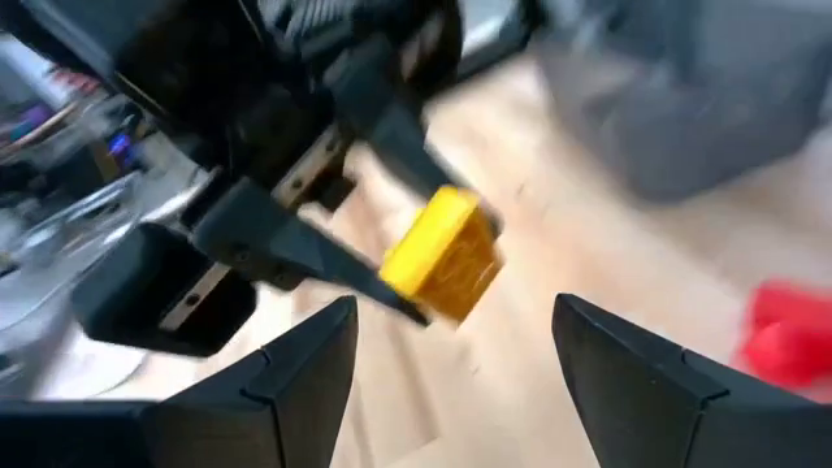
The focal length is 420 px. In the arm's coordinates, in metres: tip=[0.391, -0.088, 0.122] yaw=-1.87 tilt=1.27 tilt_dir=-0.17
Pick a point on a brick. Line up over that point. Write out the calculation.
Brick: at (443, 254)
Going straight down, the gripper lands: below the image
Error right in the image ~ 0.001 m
Error up in the image ~ 0.012 m
Image right, in the arm's axes = (cos(yaw), sin(yaw)) = (cos(-1.87), sin(-1.87)) = (-0.295, -0.956)
Image up, in the arm's axes = (-sin(yaw), cos(yaw)) = (0.956, -0.295)
Move = error right * image right + error up * image up = 0.001 * (-0.295, -0.956) + 0.012 * (0.956, -0.295) = (0.011, -0.004) m
New position = tip + move = (0.391, -0.088) + (0.011, -0.004) = (0.402, -0.092) m
Length of the move = sqrt(0.011**2 + (-0.004)**2) = 0.012 m
Lined up to begin with (within 0.02 m)? 0.012 < 0.02, so yes
